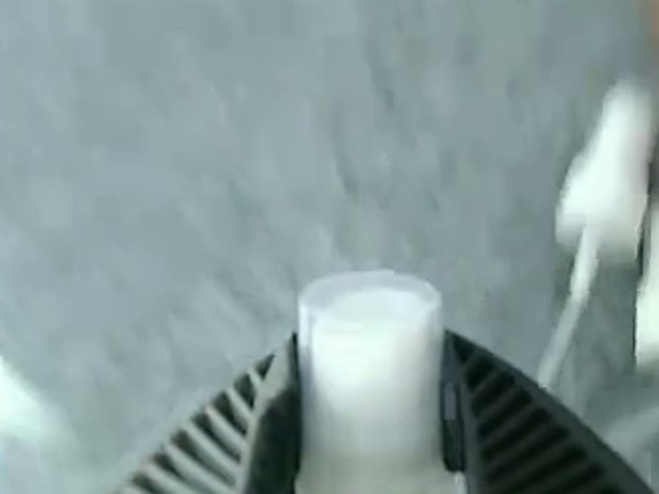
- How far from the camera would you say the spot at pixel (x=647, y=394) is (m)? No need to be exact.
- 0.23 m
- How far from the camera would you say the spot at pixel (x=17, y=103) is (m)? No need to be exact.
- 0.29 m
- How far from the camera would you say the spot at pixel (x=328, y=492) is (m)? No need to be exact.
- 0.12 m
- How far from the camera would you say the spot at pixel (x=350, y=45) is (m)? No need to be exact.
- 0.27 m
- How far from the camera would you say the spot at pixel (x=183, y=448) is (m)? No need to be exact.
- 0.11 m
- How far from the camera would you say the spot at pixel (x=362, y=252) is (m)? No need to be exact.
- 0.26 m
